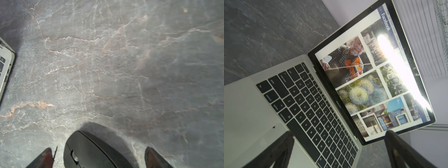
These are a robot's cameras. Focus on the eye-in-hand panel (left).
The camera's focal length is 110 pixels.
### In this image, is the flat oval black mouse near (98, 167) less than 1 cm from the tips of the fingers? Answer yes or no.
No

